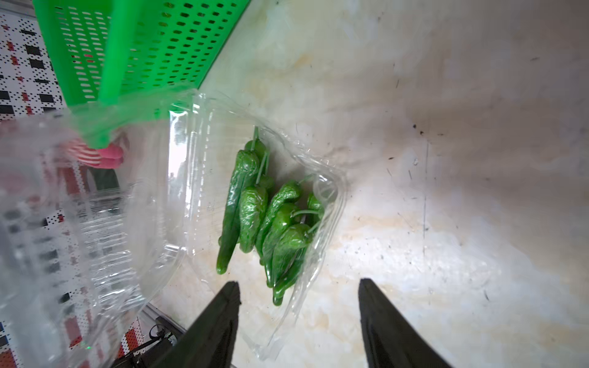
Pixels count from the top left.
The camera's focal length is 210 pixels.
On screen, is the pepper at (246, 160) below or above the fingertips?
above
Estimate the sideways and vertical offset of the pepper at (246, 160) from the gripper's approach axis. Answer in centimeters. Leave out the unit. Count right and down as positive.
-4.5, -2.2
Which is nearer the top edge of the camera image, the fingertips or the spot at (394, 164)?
the spot at (394, 164)
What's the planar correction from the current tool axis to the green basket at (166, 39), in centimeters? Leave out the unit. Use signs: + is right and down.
-10.2, -10.9
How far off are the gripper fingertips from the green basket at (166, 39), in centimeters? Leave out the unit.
19.6
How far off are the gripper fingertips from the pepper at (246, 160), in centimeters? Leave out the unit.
12.0
